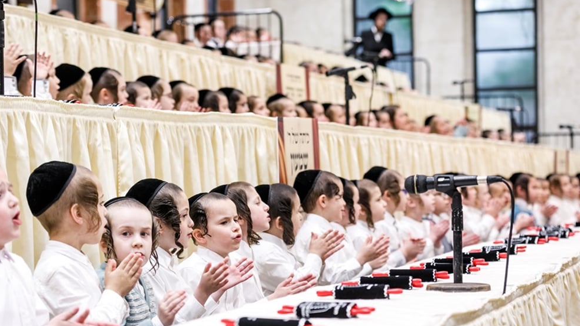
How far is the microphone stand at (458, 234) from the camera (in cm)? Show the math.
Edge pixels: (456, 189), (433, 290)
Actual span ≈ 36.9 cm
Apparent span = √((456 − 433)² + (290 − 189)²) = 104 px
Focal length ≈ 910 px
Depth = focal length × actual span / apparent span = 910 × 36.9 / 104 = 322.9 cm
